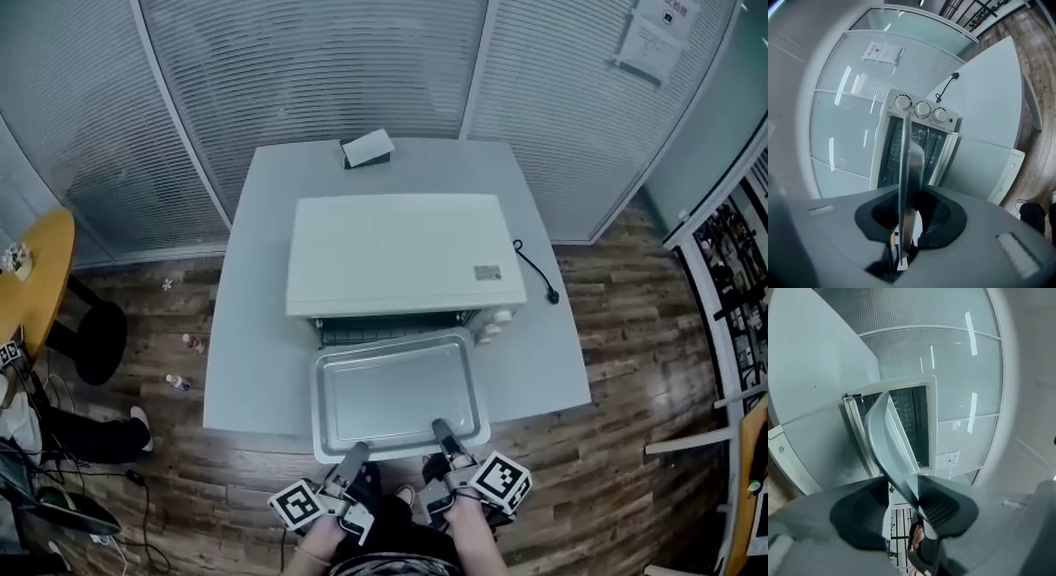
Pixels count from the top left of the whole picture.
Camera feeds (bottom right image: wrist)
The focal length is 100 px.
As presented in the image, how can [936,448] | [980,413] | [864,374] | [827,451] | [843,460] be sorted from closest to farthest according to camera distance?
[827,451] → [843,460] → [936,448] → [864,374] → [980,413]

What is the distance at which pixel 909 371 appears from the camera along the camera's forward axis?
0.902 m

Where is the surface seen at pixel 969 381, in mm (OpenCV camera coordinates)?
(694, -581, 1020)

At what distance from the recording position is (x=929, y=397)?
274 mm

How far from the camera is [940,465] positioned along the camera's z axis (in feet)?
5.063

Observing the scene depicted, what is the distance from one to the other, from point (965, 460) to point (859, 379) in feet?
5.951

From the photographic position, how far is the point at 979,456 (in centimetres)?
160.1

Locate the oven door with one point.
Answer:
(899, 431)

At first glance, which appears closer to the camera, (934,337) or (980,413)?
(934,337)

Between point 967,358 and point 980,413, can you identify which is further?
point 980,413

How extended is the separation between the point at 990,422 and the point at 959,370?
915mm

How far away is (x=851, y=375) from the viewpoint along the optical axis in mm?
291

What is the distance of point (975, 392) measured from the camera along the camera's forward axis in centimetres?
109.0

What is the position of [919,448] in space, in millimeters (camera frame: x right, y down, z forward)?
(40, 83, 512)

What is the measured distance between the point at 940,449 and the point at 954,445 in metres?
0.214

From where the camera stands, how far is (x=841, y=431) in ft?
0.730

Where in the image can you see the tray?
(888, 439)

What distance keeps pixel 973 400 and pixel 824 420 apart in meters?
1.418

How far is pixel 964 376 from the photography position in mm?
987
